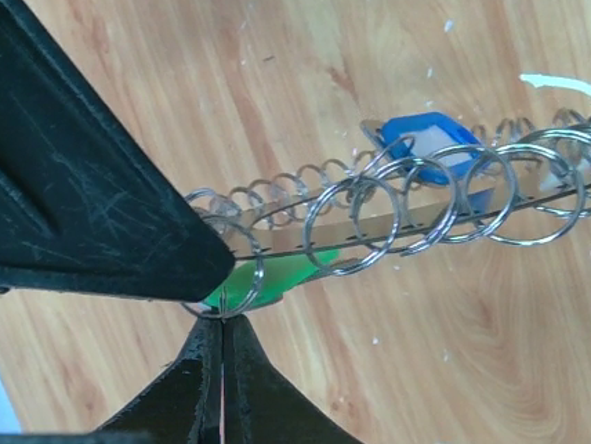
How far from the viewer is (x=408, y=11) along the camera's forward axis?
287 millimetres

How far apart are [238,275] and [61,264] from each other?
48 mm

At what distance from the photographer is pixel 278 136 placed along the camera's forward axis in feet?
1.120

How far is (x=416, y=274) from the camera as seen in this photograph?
1.048ft

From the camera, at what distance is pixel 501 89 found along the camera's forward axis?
275 millimetres

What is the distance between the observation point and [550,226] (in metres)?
0.280

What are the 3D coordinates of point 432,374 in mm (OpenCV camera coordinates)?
(74, 83, 330)

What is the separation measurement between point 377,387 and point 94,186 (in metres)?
0.273

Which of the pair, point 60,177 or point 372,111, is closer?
point 60,177

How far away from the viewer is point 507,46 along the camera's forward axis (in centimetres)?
26.9

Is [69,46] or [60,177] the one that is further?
[69,46]

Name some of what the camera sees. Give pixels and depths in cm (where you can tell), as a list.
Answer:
- keyring (463, 199)
- green key (267, 281): 14.2 cm
- blue key (421, 137)

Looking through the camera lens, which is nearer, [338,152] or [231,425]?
[231,425]

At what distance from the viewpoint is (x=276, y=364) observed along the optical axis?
15.32 inches

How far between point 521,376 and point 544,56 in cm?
15.2

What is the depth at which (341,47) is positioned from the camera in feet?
1.012

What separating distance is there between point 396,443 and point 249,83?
22.7cm

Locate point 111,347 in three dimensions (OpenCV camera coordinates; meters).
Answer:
(-0.156, 0.106, 0.485)
